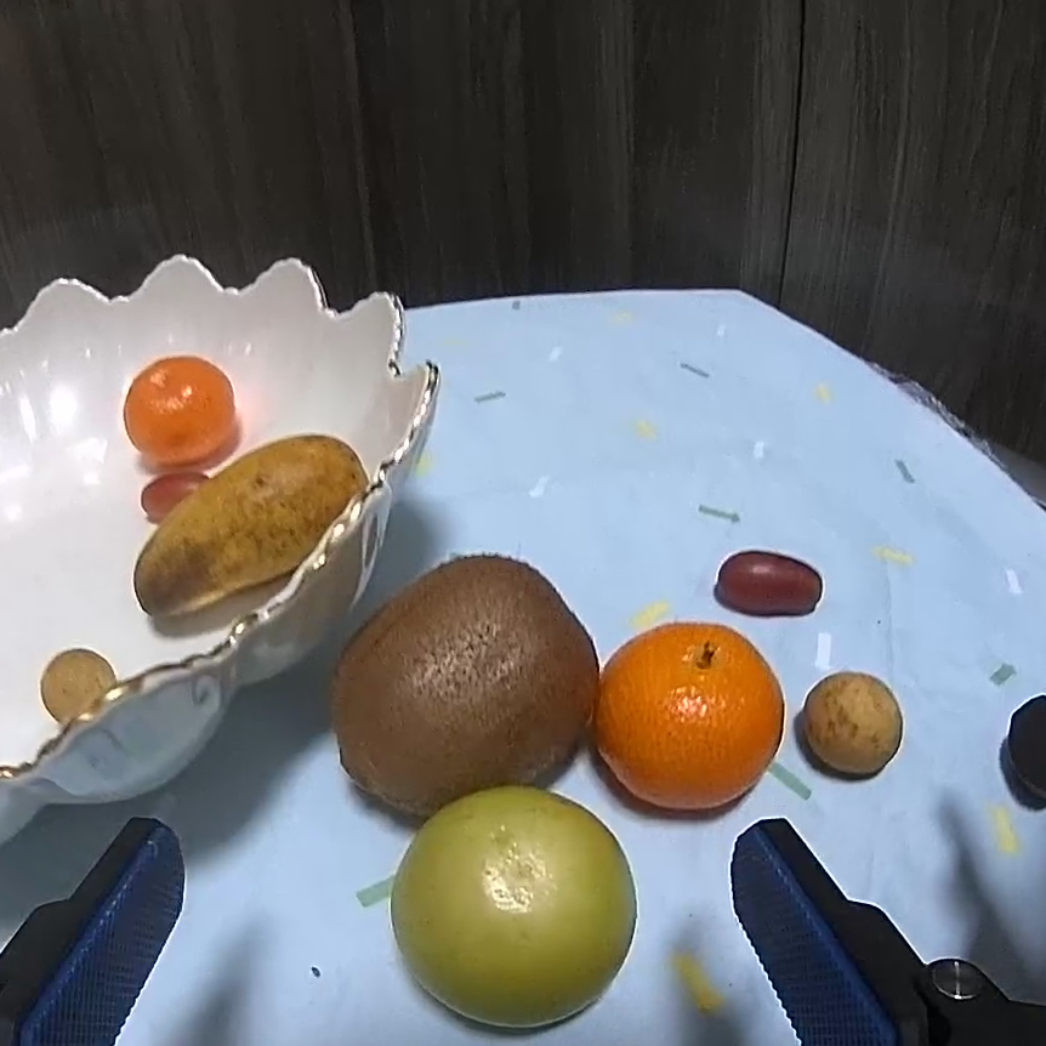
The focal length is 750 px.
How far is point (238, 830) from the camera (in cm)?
17.7
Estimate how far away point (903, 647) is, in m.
0.20
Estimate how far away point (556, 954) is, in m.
0.12
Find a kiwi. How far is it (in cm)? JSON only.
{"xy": [465, 694], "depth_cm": 15.4}
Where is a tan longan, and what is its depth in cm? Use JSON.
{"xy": [850, 725], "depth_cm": 16.5}
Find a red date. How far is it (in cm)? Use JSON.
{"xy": [768, 583], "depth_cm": 21.3}
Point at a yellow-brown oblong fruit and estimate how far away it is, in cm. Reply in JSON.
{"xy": [254, 524], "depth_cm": 19.6}
